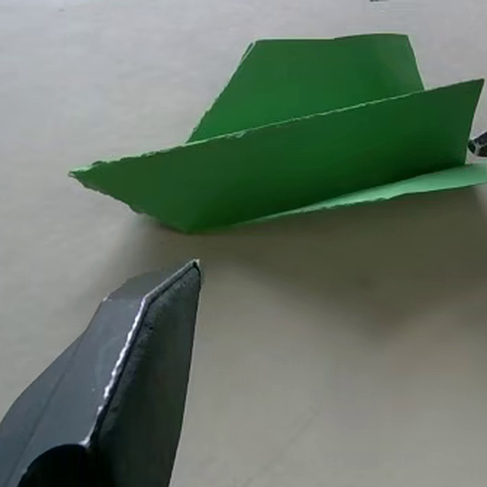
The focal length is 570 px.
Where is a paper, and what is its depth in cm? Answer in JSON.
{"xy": [320, 124], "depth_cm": 16.1}
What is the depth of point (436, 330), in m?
0.178
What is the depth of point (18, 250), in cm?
14.9
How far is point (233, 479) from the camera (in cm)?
13.5
